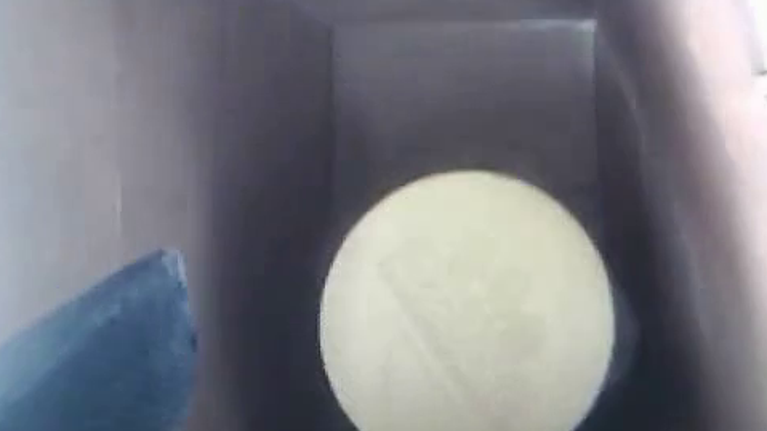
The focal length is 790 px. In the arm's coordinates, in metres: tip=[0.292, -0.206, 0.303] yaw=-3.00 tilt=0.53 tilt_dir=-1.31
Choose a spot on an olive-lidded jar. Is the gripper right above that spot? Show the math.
Olive-lidded jar: pixel (465, 319)
Spot straight below the gripper: (525, 268)
Gap right in the image ~ -0.020 m
Gap up in the image ~ -0.016 m
Image right, in the arm's axes = (cos(yaw), sin(yaw)) = (cos(-3.00), sin(-3.00)) = (-0.990, -0.141)
Image up, in the arm's axes = (-sin(yaw), cos(yaw)) = (0.141, -0.990)
Move = gap right * image right + gap up * image up = -0.020 * (-0.990, -0.141) + (-0.016) * (0.141, -0.990) = (0.018, 0.019) m
Target = tip + move = (0.292, -0.206) + (0.018, 0.019) = (0.310, -0.187) m
Distance to move = sqrt(0.018**2 + 0.019**2) = 0.026 m
Lined up (within 0.02 m)? 0.026 >= 0.02, so no
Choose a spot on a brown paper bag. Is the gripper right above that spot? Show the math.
Brown paper bag: pixel (191, 71)
Spot straight below the gripper: (525, 268)
Gap right in the image ~ -0.107 m
Gap up in the image ~ 0.063 m
Image right, in the arm's axes = (cos(yaw), sin(yaw)) = (cos(-3.00), sin(-3.00)) = (-0.990, -0.141)
Image up, in the arm's axes = (-sin(yaw), cos(yaw)) = (0.141, -0.990)
Move = gap right * image right + gap up * image up = -0.107 * (-0.990, -0.141) + 0.063 * (0.141, -0.990) = (0.115, -0.047) m
Target = tip + move = (0.292, -0.206) + (0.115, -0.047) = (0.407, -0.253) m
Distance to move = sqrt(0.115**2 + (-0.047)**2) = 0.124 m
Lined up (within 0.02 m)? 0.124 >= 0.02, so no
